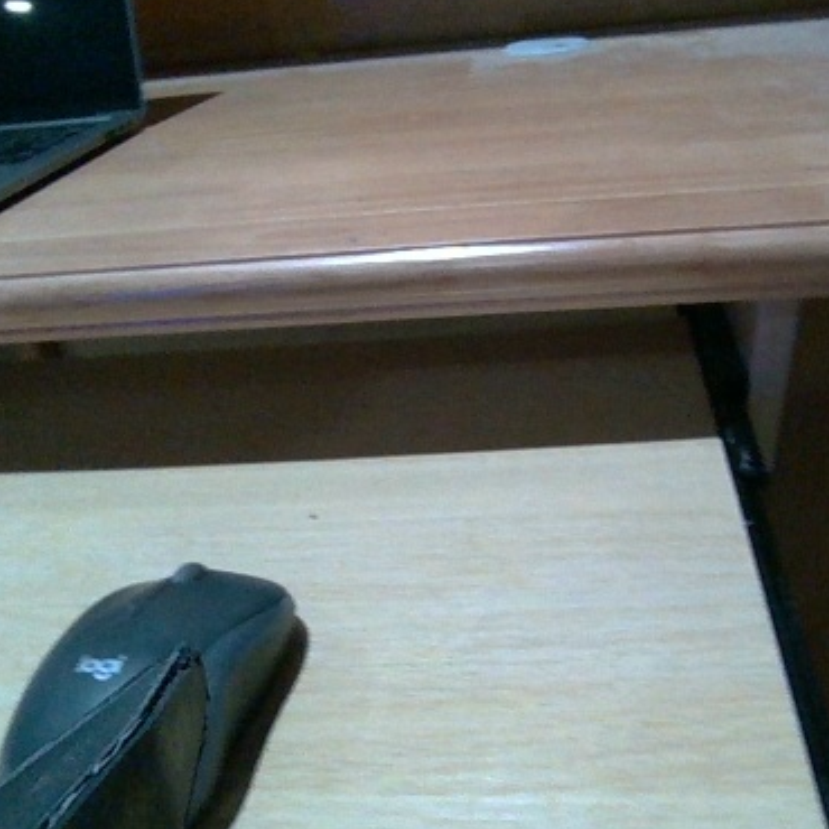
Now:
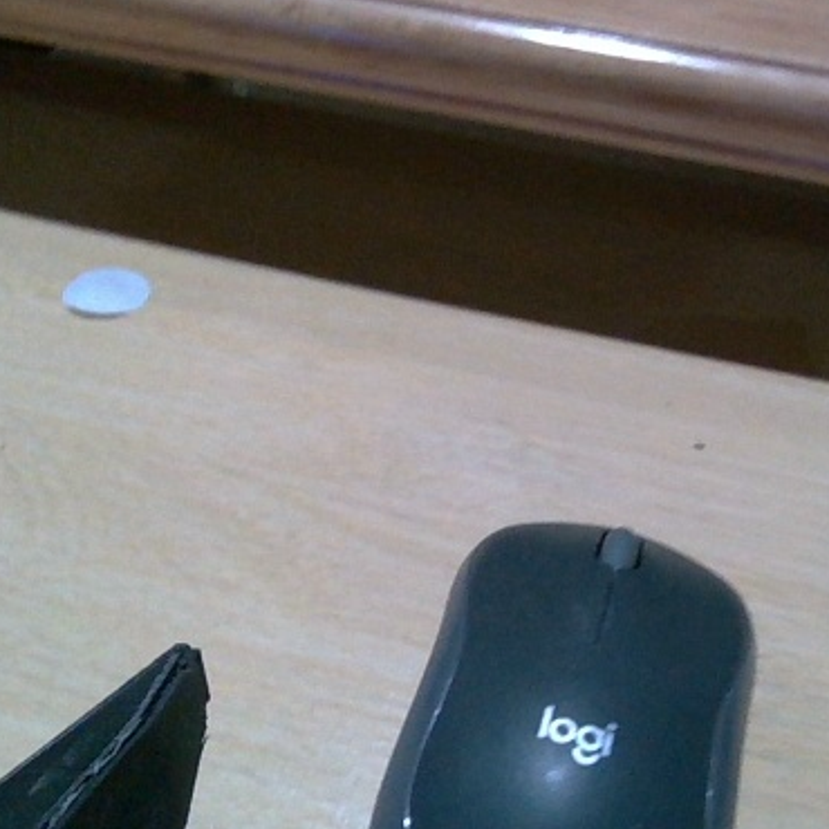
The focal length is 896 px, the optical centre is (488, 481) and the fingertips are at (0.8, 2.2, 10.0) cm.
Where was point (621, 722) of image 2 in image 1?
[131, 653]
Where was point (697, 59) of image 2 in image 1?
[233, 266]
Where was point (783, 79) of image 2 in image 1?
[286, 266]
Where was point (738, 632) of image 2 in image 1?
[268, 603]
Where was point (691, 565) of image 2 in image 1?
[251, 578]
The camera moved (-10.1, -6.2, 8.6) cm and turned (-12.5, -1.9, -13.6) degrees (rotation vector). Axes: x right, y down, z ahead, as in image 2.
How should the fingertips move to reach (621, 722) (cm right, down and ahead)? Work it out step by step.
Match in image 1: (131, 653)
Lens distortion: small
With the camera's turn undone = (131, 653) rotated by (12.5, 1.9, 13.6) degrees = (161, 373)
Disparity in x = 161 - 621 = -460 px
Pixels from centre = 161 - 488 = -327 px
Depth = (focal length * move right - pixels from centre * move ahead) / disparity = (896 * (-10.1) - (-327) * 8.6) / (-460) = (-9049.6 - (-2812.2)) / (-460) = -6237.4 / (-460) = 13.6 cm
Right of the camera = (x - centre x) * depth / focal length = (621 - 488) * 13.6 / 896 = 2.0 cm
Down from the camera = (y - centre y) * depth / focal length = (722 - 481) * 13.6 / 896 = 3.7 cm
From the fingertips = (right, down, depth) - fingertips = (2.0, 3.7, 13.6) - (0.8, 2.2, 10.0) = (1.2, 1.5, 3.6) cm
Would the fingertips close on that exact spot? no
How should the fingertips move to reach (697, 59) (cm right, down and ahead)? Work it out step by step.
Match in image 1: (233, 266)
Lens distortion: small
With the camera's turn undone = (233, 266) rotated by (12.5, 1.9, 13.6) degrees = (330, -8)
Disparity in x = 330 - 697 = -367 px
Pixels from centre = 330 - 488 = -158 px
Depth = (focal length * move right - pixels from centre * move ahead) / disparity = (896 * (-10.1) - (-158) * 8.6) / (-367) = (-9049.6 - (-1358.8)) / (-367) = -7690.8 / (-367) = 21.0 cm
Right of the camera = (x - centre x) * depth / focal length = (697 - 488) * 21.0 / 896 = 4.9 cm
Down from the camera = (y - centre y) * depth / focal length = (59 - 481) * 21.0 / 896 = -9.9 cm
From the fingertips = (right, down, depth) - fingertips = (4.9, -9.9, 21.0) - (0.8, 2.2, 10.0) = (4.1, -12.1, 11.0) cm
Would the fingertips close on that exact spot? no
